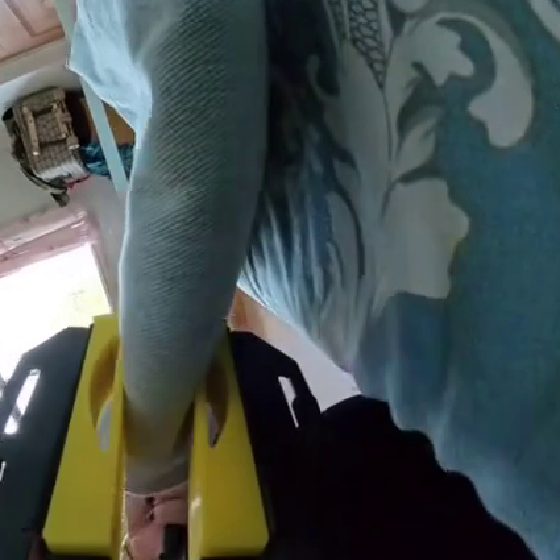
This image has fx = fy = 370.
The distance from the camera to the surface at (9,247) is 225.0 centimeters.
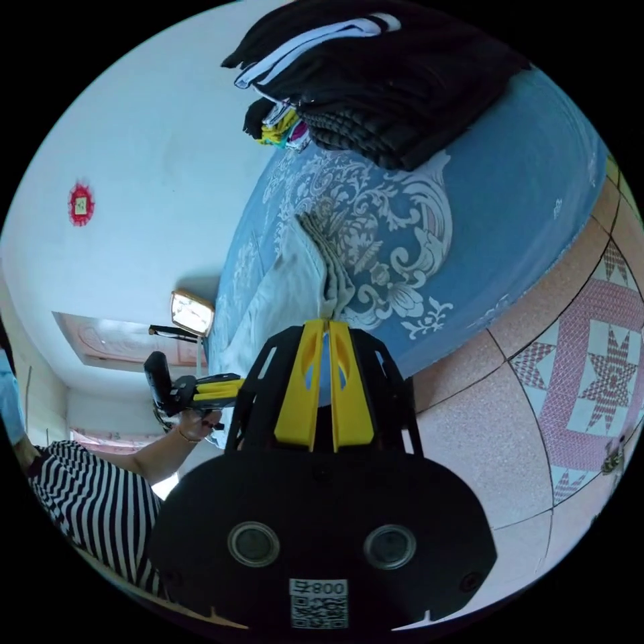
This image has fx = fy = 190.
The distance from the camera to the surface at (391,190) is 15.2 centimeters.
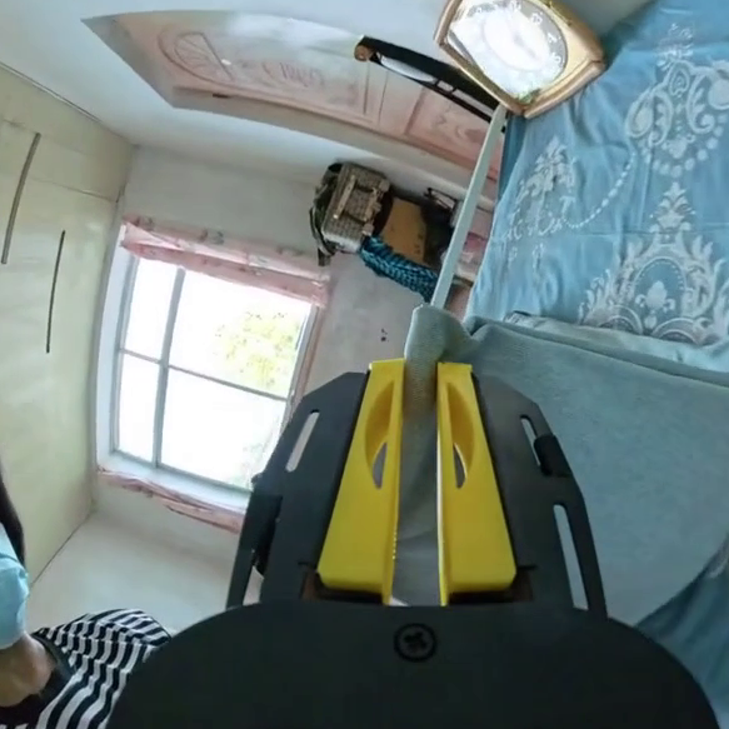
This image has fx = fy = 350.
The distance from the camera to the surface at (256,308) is 304.1 centimeters.
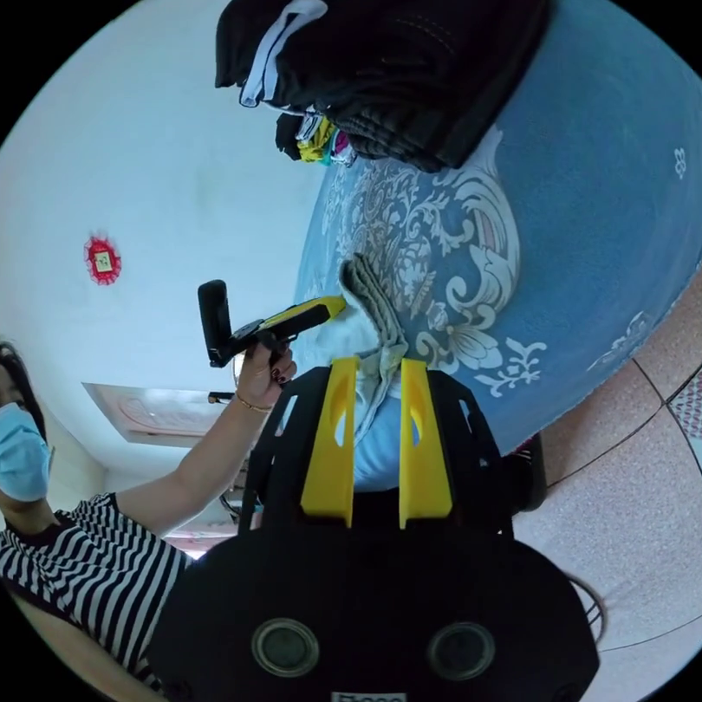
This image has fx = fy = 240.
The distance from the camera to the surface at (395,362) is 19.6 centimeters.
